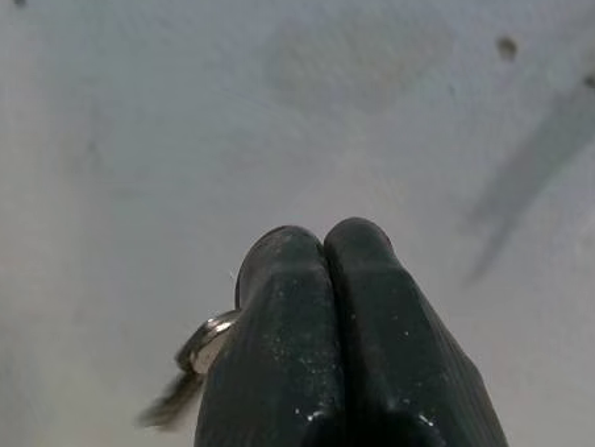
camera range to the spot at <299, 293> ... 2.8 inches
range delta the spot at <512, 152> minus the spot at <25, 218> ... -4.7 inches
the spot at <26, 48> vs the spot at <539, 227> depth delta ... 2.3 inches
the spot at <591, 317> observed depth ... 9.2 inches
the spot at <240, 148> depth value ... 10.4 inches
